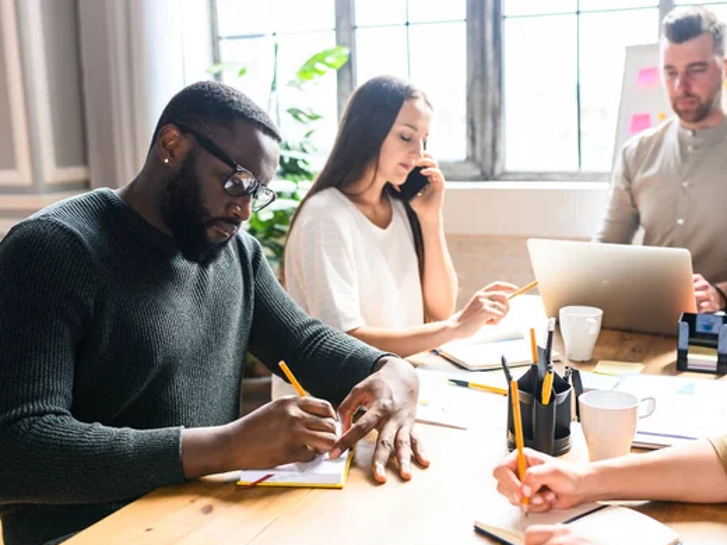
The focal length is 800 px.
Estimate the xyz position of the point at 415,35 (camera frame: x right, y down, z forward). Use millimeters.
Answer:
(238, -1075, 3614)

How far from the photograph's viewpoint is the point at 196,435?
110 cm

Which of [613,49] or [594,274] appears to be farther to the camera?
[613,49]

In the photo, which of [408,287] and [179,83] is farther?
[179,83]

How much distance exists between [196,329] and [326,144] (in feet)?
8.43

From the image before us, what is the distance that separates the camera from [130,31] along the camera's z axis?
3374 mm

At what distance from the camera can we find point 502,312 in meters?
1.84

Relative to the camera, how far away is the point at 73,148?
3.50m

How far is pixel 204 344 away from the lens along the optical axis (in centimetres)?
139

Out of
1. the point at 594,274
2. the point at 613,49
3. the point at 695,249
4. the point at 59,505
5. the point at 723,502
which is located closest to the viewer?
the point at 723,502

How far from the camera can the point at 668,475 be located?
101 centimetres

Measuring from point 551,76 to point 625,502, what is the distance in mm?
2734

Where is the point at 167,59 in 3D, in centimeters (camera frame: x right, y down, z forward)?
(-87, -94, 351)

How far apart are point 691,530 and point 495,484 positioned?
0.25 metres

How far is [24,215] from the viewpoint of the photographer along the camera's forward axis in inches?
133

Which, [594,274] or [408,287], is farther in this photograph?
[408,287]

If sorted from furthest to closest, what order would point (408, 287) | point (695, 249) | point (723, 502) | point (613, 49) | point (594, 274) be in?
point (613, 49)
point (695, 249)
point (408, 287)
point (594, 274)
point (723, 502)

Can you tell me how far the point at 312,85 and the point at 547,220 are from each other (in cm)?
123

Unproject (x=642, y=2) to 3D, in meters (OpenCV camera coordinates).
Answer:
(1.14, -1.11, 3.27)

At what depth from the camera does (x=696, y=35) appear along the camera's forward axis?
2473 millimetres

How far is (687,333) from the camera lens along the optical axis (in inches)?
62.3

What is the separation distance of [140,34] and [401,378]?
2.56 m

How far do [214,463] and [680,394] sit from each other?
0.81 meters
